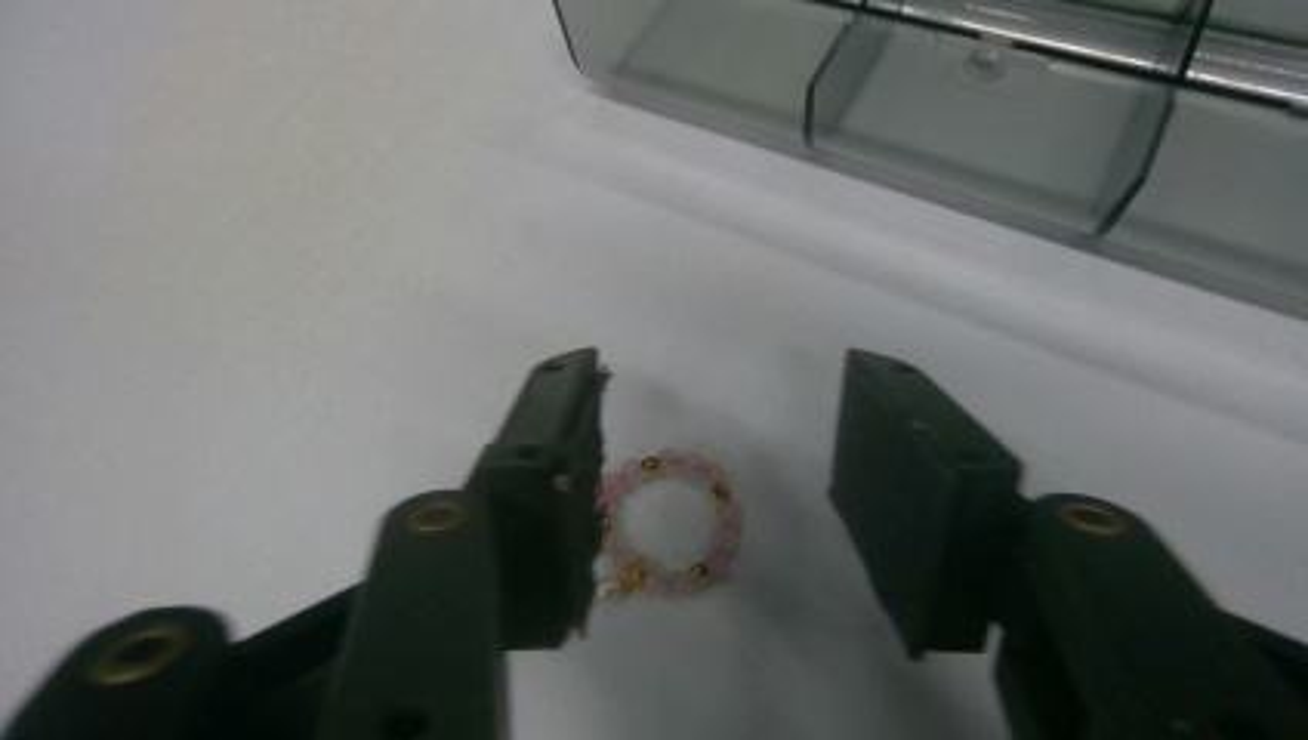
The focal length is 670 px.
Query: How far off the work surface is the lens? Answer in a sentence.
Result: The camera is at 0.124 m.
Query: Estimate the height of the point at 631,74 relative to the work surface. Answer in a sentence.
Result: It's 0.000 m up.
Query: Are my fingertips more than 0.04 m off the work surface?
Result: nope
